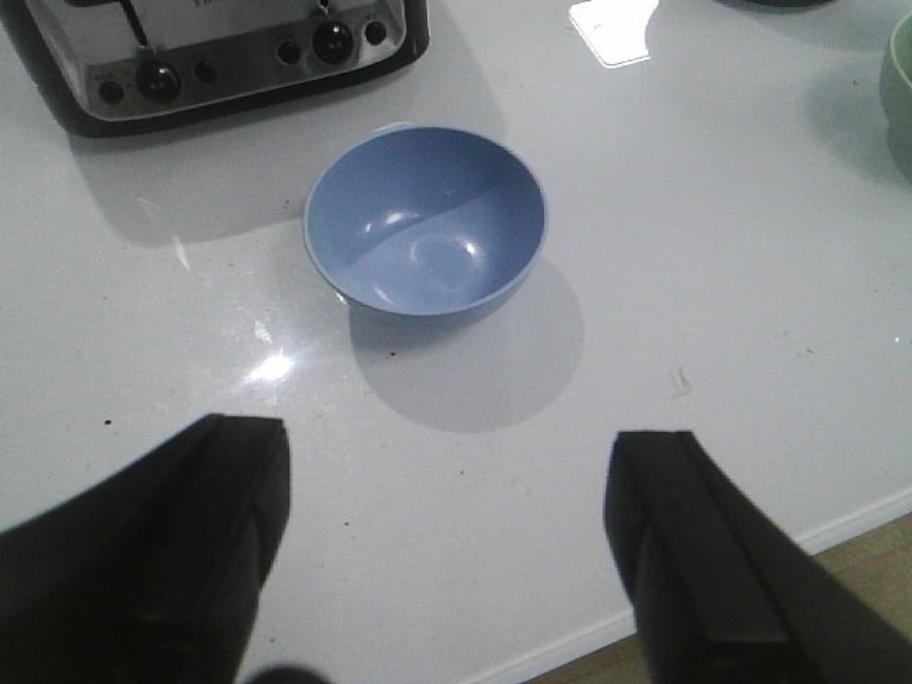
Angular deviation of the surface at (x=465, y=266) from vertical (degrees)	88
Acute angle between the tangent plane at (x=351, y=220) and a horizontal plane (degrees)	65
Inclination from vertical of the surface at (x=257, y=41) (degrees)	22
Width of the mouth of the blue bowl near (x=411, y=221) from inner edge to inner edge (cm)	12.5
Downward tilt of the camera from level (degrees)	60
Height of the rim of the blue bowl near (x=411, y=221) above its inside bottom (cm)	5.4
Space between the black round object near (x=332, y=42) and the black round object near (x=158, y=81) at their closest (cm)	8.8
